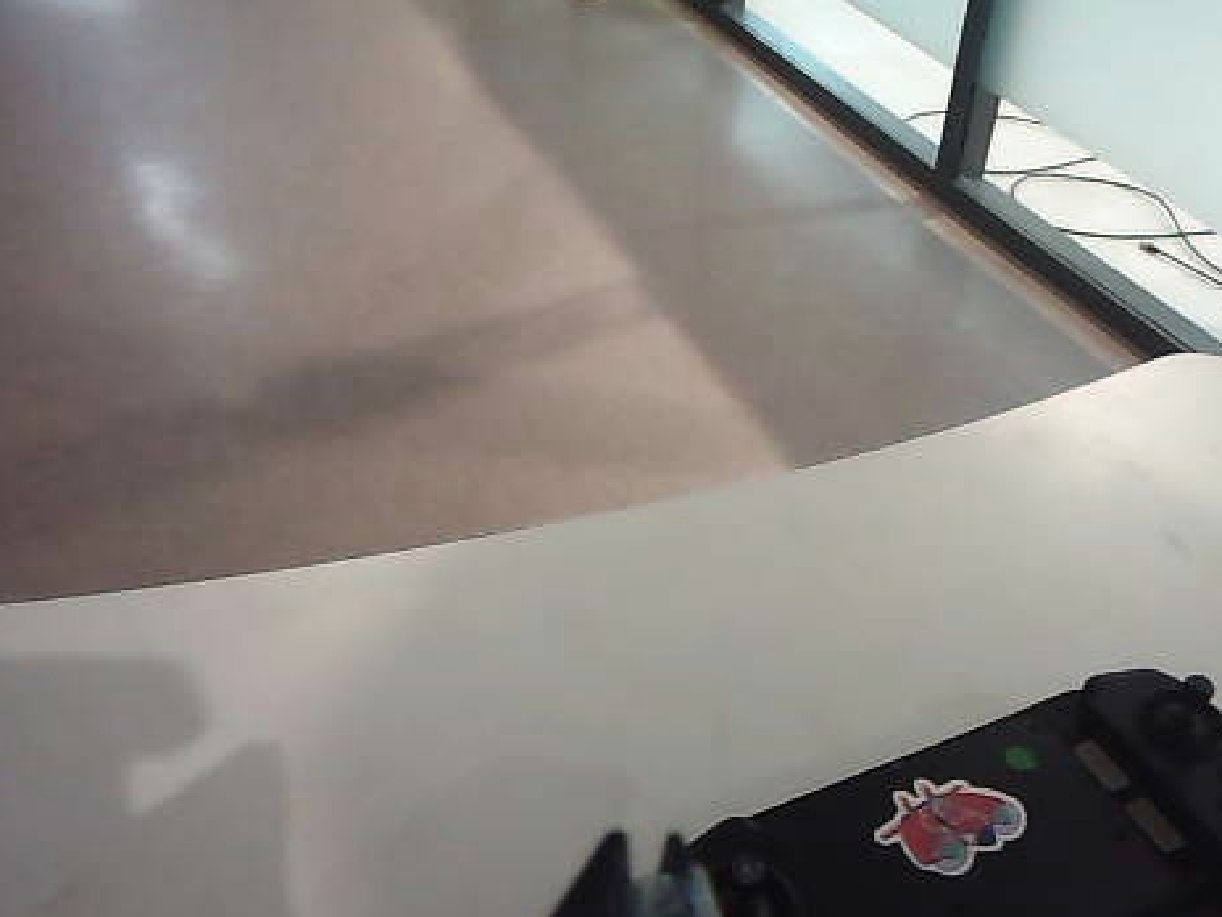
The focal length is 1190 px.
**Depth of the red sticker at <957, 820> from the viewer?**
15.1 in from the camera.

**In the real world, how wide is the red sticker at <957, 820>?**
About 1.4 in.

